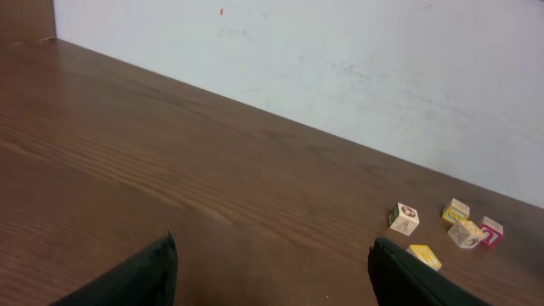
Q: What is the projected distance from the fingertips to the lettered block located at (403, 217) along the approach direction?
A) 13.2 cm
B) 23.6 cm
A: B
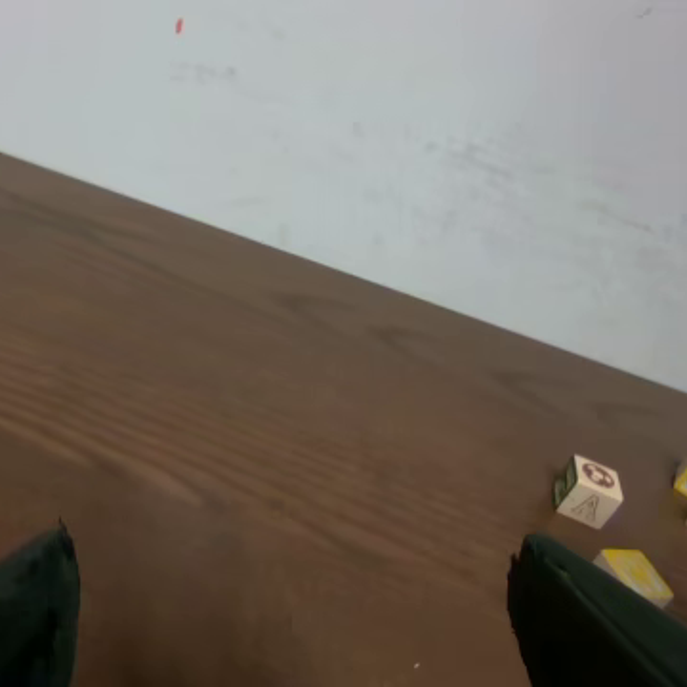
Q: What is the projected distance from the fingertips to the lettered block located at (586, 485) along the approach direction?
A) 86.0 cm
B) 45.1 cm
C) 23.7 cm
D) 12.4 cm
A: C
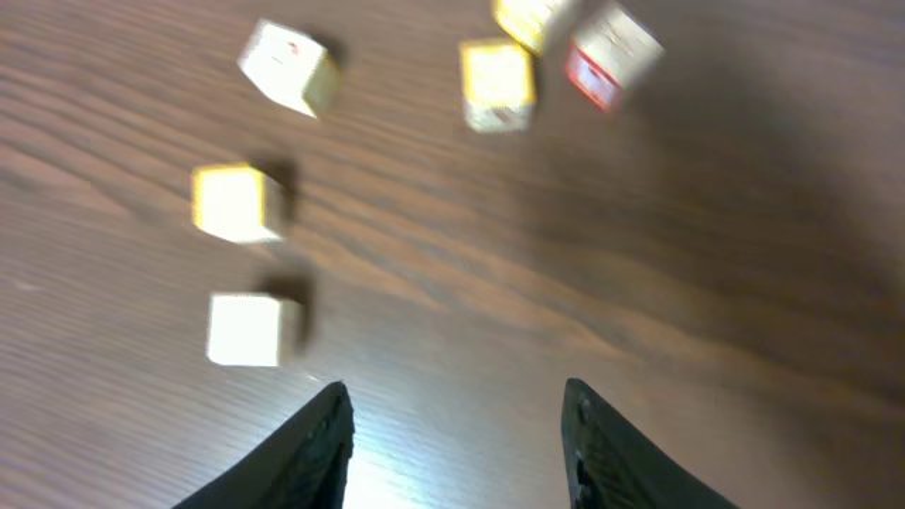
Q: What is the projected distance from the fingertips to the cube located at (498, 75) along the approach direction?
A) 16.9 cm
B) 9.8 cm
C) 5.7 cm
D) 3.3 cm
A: A
